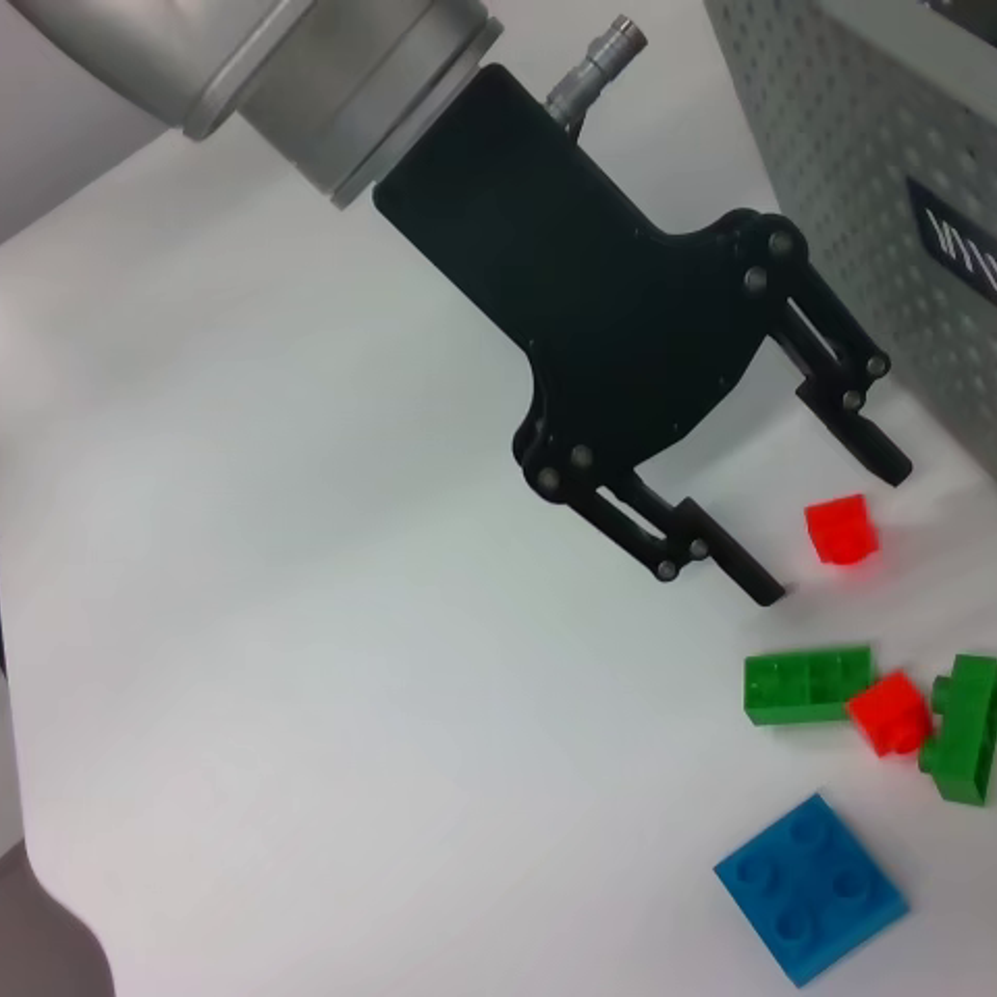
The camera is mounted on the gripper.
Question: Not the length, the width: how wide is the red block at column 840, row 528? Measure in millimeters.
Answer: My estimate is 16 mm.

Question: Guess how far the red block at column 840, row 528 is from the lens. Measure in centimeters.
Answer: 33.1 cm.

